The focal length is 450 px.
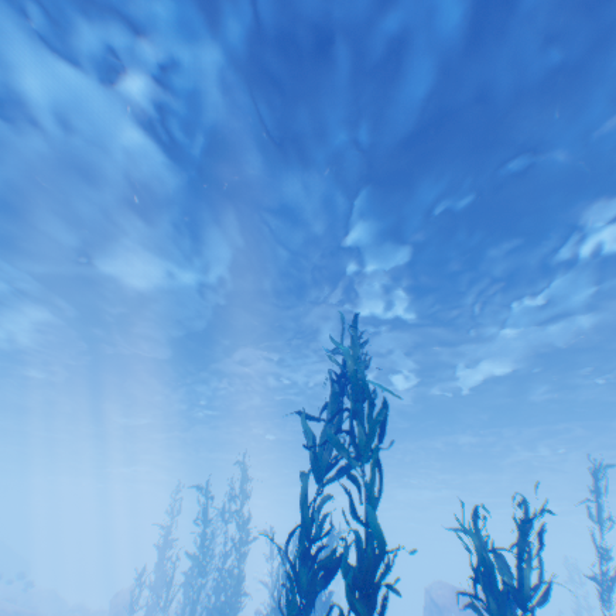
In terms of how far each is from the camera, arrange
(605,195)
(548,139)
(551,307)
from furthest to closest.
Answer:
(551,307) > (605,195) > (548,139)

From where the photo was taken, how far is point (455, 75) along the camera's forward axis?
373 inches

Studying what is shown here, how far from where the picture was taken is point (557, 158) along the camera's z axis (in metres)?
10.8

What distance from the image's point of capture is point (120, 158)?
11.9 meters

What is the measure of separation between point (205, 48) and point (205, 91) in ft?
2.89

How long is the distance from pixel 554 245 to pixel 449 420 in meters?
14.6

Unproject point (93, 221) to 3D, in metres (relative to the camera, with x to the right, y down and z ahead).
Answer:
(-6.50, -2.56, 13.91)

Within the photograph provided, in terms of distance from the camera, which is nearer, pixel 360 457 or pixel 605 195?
pixel 360 457

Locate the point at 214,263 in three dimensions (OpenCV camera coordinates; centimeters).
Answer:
(-313, -140, 1513)

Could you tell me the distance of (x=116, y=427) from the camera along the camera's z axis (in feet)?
106

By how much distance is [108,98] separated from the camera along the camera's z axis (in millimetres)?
10515

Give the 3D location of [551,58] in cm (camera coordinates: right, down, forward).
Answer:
(456, -462, 908)

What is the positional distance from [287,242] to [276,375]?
9.77 meters

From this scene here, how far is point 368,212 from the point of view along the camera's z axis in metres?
12.7

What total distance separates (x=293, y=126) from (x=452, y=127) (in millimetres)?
3528

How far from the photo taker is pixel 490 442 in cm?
2774

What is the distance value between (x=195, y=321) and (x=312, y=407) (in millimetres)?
9925

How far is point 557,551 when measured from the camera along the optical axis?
68.7 metres

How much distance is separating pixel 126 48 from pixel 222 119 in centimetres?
224

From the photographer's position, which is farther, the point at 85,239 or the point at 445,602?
the point at 445,602

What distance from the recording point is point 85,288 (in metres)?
17.1

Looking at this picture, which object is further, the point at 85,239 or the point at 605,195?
the point at 85,239

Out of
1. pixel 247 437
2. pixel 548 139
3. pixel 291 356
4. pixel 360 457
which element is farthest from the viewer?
pixel 247 437
